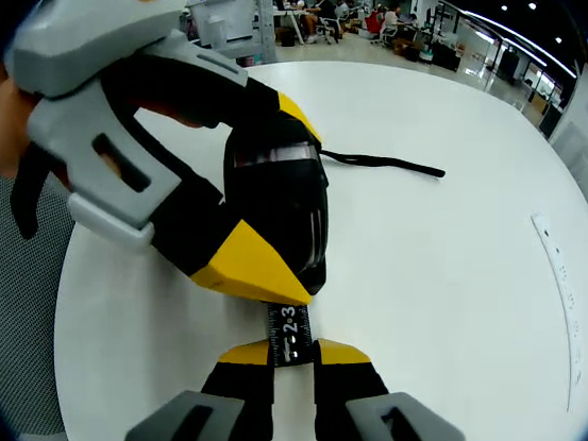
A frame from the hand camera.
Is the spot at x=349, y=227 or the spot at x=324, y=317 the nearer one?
When the spot at x=349, y=227 and the spot at x=324, y=317 are compared by distance to the camera, the closer is the spot at x=324, y=317.
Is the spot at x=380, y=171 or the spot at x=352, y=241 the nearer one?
When the spot at x=380, y=171 and the spot at x=352, y=241 are compared by distance to the camera, the closer is the spot at x=352, y=241.
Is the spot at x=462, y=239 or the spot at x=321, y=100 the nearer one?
When the spot at x=462, y=239 and the spot at x=321, y=100 are compared by distance to the camera, the closer is the spot at x=462, y=239.
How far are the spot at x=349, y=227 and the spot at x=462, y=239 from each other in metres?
The spot at x=462, y=239 lies at a distance from the spot at x=349, y=227 of about 0.105 m.
